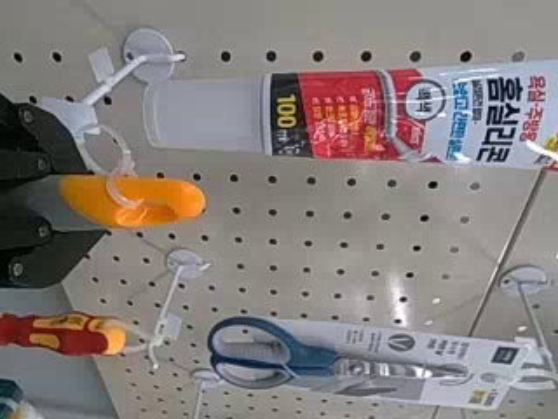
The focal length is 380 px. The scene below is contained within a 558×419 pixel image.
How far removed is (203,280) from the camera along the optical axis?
0.34 m

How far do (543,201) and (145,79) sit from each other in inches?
11.43

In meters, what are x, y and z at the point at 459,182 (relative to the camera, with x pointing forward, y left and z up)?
(0.275, -0.128, 0.019)

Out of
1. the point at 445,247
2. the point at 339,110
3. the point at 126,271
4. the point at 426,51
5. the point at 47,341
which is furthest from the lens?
the point at 126,271

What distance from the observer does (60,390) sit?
0.55m

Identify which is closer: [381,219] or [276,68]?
[276,68]

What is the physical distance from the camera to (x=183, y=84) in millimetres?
160

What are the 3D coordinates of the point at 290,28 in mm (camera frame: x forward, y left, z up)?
(228, -7, 108)

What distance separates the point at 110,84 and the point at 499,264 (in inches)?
12.27

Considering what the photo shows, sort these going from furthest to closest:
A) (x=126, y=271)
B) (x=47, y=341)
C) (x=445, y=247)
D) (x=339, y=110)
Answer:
(x=126, y=271) → (x=445, y=247) → (x=47, y=341) → (x=339, y=110)

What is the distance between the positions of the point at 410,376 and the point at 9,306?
1.519ft

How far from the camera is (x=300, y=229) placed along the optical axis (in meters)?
0.31

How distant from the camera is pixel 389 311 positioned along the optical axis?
349 millimetres

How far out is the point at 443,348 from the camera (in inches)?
9.56

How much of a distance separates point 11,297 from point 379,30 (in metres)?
0.48

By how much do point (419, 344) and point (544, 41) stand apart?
19.4cm

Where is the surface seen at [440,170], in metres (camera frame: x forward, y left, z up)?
(0.271, -0.113, 0.028)

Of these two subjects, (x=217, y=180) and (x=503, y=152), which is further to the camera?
(x=217, y=180)

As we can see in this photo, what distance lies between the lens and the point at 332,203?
0.29 meters

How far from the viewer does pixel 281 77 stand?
0.15 meters

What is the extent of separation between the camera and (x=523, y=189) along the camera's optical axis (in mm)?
275

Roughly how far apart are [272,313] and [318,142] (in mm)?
244

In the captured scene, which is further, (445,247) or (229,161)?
(445,247)
